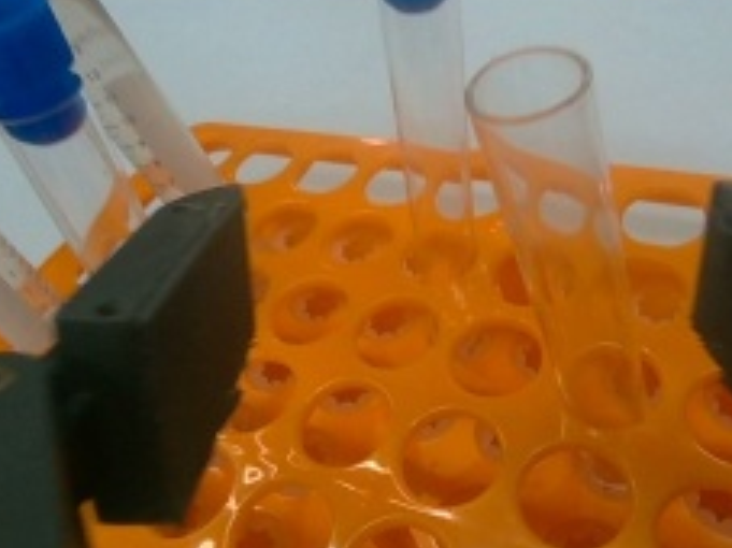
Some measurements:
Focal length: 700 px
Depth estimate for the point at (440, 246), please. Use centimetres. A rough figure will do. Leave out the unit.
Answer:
16
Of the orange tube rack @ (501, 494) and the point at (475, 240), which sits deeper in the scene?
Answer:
point at (475, 240)
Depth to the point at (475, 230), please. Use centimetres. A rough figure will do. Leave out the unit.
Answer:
16
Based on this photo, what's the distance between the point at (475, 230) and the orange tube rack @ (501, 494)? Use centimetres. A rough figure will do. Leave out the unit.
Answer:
7
